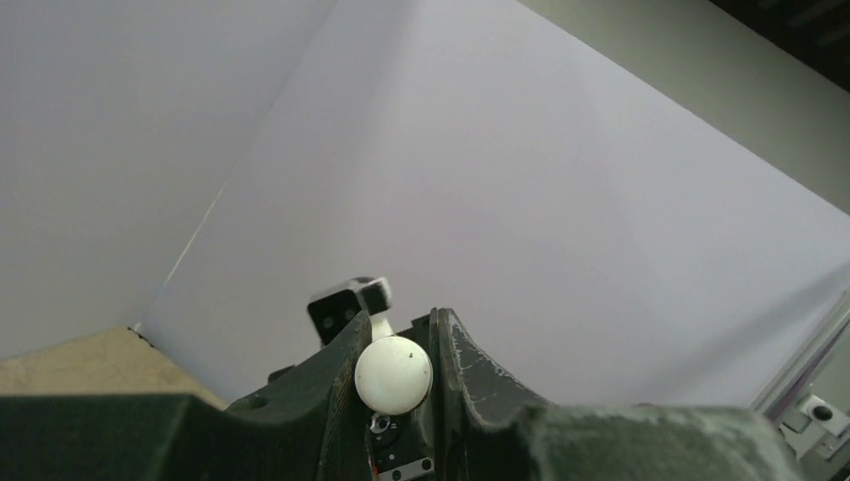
For the small white cylindrical cap located at 394,373, the width is 2.0 cm.
